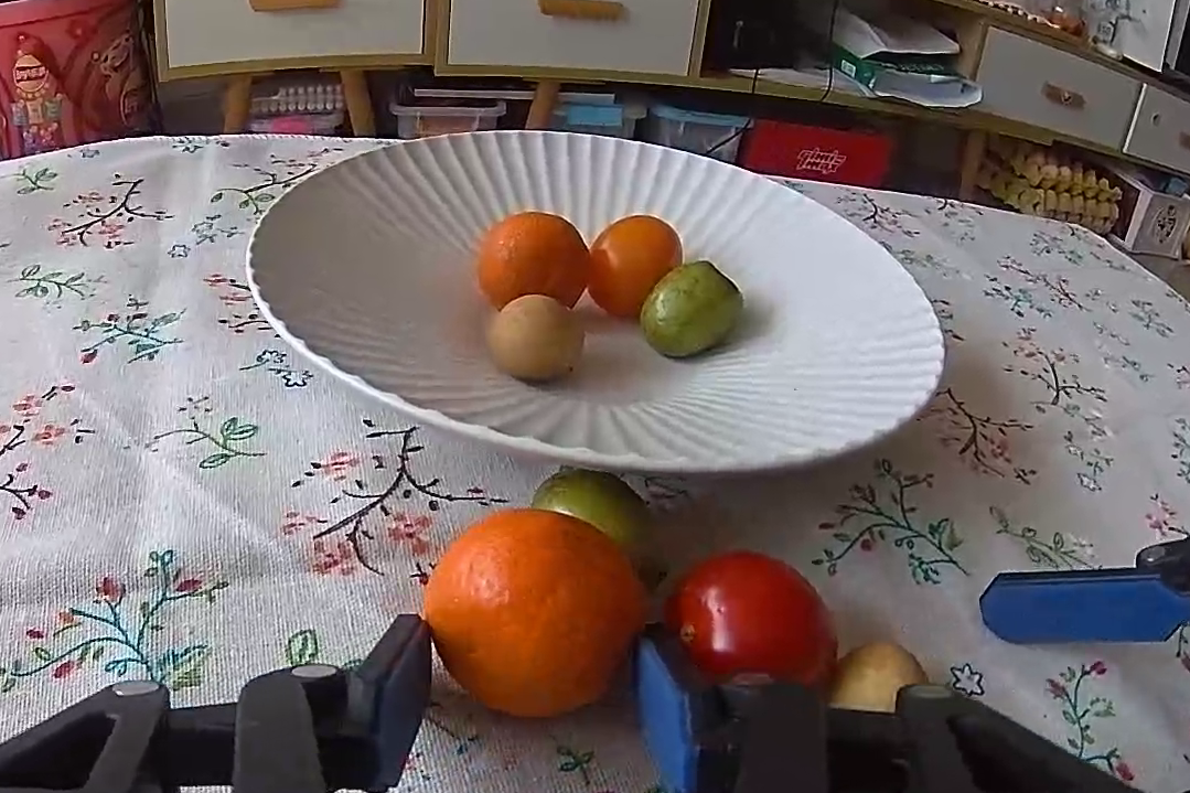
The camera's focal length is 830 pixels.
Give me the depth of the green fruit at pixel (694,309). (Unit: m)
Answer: about 0.251 m
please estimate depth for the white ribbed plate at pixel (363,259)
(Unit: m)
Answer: about 0.253 m
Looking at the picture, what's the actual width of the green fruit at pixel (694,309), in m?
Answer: about 0.032 m
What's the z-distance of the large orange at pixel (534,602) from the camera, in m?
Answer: about 0.144 m
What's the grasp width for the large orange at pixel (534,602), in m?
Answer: about 0.039 m
